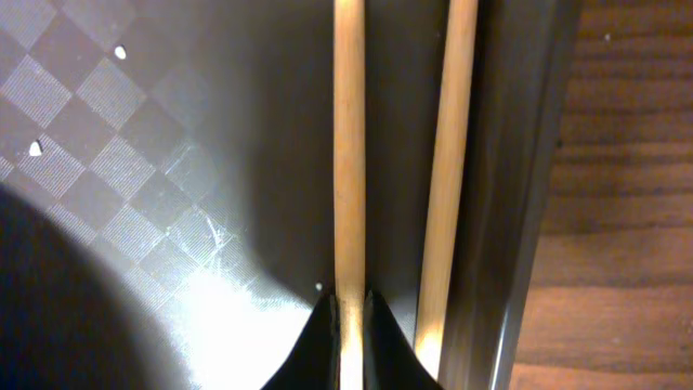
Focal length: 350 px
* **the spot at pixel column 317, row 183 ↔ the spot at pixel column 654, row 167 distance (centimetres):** 9
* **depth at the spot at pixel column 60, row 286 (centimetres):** 10
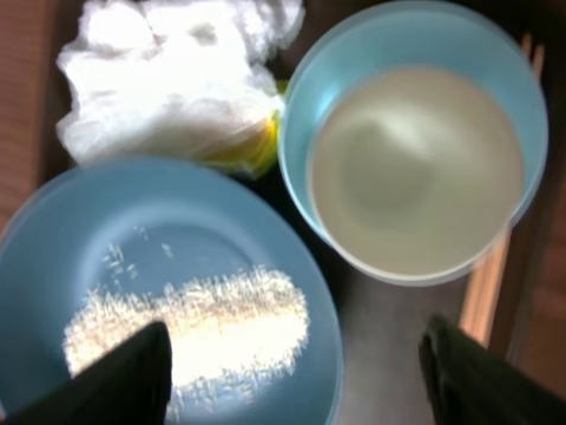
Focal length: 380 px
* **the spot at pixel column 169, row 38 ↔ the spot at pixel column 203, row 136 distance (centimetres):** 5
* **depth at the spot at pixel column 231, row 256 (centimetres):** 24
